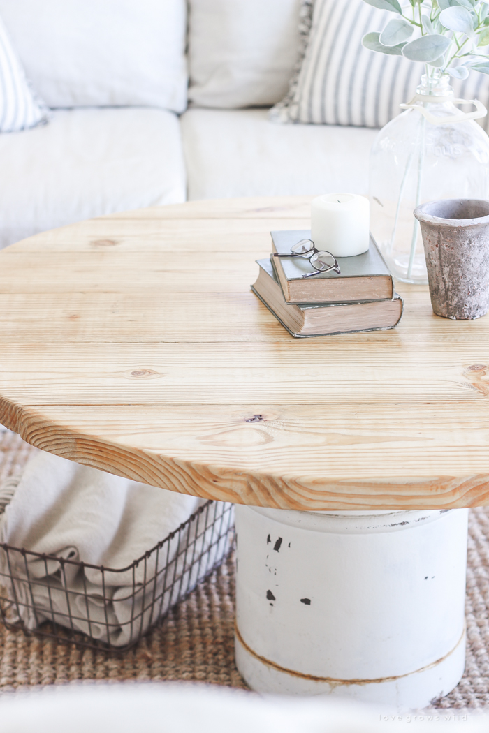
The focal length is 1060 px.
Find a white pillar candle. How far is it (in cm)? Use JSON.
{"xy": [340, 223], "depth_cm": 133.0}
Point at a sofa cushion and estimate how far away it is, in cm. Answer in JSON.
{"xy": [269, 156], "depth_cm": 249.1}
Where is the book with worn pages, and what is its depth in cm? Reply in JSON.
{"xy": [323, 311], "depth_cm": 129.7}
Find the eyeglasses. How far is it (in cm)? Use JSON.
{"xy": [313, 257], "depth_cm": 132.1}
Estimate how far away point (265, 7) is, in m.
2.824
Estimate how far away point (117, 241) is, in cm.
164.0
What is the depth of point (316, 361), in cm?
125.3
